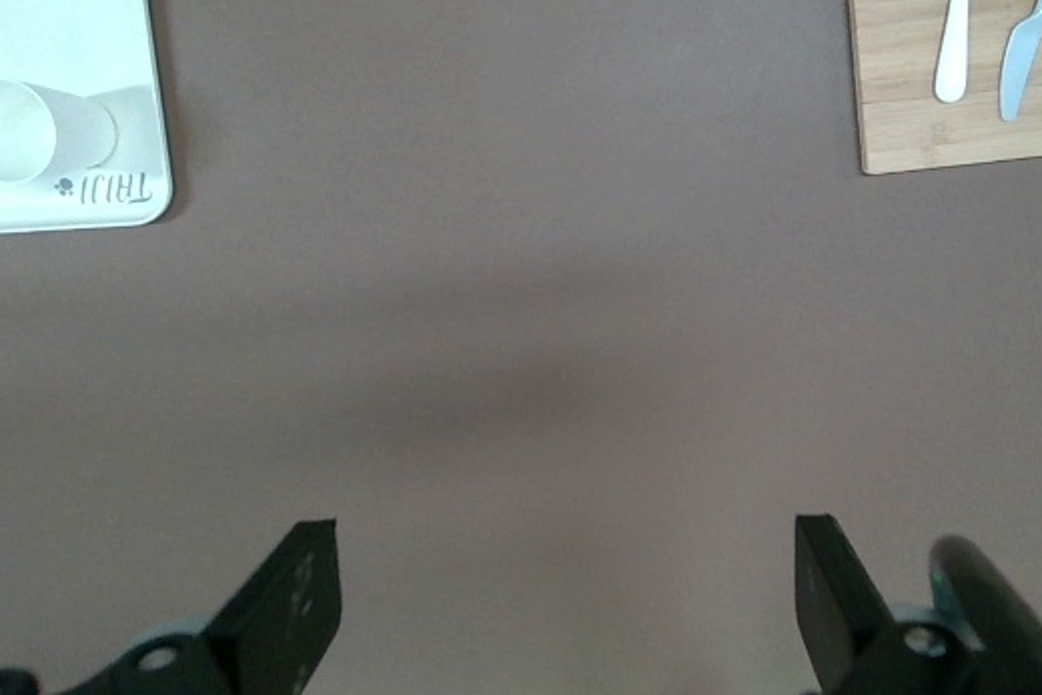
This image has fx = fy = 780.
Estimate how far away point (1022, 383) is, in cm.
63.3
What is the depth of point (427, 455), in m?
0.67
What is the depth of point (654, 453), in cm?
65.6
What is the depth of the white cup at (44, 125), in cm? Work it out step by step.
Physical span ≈ 6.6 cm
Opposite edges: (44, 87), (44, 175)
Span in pixels = 175 − 87 = 88 px
Depth = focal length × physical span / span in pixels = 780 × 6.6 / 88 = 58.5 cm
